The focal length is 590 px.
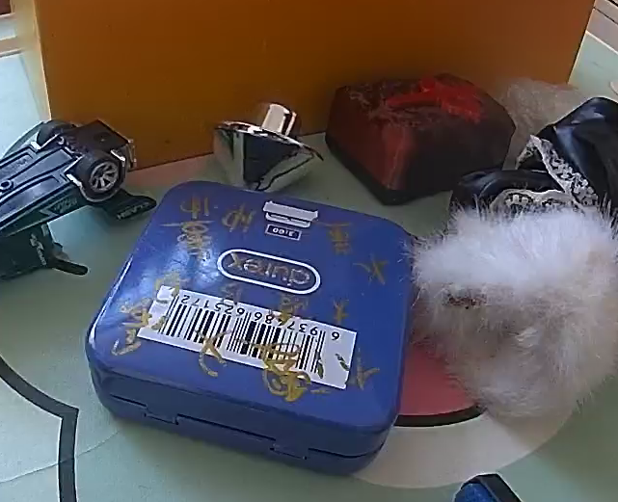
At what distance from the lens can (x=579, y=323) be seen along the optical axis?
0.358 ft

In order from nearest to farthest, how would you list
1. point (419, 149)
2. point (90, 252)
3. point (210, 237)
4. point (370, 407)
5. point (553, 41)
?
point (370, 407), point (210, 237), point (90, 252), point (419, 149), point (553, 41)

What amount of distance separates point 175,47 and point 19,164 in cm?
5.5

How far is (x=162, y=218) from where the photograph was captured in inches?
5.38

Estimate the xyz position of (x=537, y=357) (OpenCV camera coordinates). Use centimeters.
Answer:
(4.9, 2.1, 11.8)

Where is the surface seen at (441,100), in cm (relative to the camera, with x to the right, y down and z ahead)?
(4.5, -5.0, 19.0)

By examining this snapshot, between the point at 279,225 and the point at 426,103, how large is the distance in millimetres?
79

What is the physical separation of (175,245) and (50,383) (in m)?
0.043

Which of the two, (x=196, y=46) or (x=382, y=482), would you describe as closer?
(x=382, y=482)

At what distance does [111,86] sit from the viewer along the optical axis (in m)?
0.157

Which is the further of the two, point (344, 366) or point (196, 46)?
point (196, 46)

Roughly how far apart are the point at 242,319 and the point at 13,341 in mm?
59

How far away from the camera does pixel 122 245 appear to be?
0.519 feet

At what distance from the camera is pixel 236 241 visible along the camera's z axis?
0.438 ft

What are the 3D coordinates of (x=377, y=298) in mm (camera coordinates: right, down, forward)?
(15, 10, 127)

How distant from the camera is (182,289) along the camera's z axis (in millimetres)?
120

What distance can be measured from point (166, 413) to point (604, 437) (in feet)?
0.360

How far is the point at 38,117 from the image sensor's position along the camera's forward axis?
20.4 centimetres

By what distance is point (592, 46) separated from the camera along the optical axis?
365 millimetres

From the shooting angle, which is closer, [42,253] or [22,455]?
[22,455]

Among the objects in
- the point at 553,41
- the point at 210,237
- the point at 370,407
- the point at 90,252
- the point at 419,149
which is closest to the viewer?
the point at 370,407

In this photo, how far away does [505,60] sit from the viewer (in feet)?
0.732
